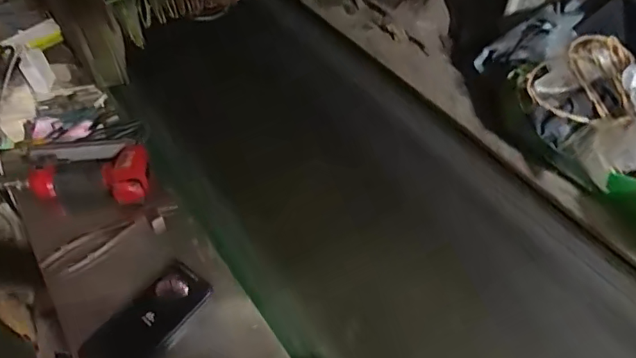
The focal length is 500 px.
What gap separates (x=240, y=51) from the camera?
139.0 cm

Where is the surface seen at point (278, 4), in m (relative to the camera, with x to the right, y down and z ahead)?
(-0.102, -0.441, 1.260)

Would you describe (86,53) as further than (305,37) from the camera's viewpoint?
No

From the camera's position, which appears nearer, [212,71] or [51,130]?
[51,130]

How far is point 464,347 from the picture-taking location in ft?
2.153

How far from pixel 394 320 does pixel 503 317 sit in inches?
5.54

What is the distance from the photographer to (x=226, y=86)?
1.488 metres

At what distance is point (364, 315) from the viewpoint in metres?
0.676

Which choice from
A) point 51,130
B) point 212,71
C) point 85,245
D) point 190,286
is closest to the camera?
point 190,286

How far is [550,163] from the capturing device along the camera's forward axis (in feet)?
2.610

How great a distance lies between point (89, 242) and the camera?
72.9cm

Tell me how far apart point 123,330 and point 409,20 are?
2.657 ft

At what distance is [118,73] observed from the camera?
1200mm

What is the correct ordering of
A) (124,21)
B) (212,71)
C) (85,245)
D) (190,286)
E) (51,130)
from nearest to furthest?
1. (190,286)
2. (85,245)
3. (51,130)
4. (124,21)
5. (212,71)

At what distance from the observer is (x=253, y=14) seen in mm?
1267

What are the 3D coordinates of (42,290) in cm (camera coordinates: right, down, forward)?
(-71.8, 29.1, 125.0)

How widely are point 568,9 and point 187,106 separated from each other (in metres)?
1.051

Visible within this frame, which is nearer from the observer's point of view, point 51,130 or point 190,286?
point 190,286

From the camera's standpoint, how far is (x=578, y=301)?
0.650 m

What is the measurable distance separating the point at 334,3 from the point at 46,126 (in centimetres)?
79.5

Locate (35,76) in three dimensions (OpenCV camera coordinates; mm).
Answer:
(-569, -207, 977)

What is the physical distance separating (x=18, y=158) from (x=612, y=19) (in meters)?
1.008

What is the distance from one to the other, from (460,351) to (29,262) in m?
1.046
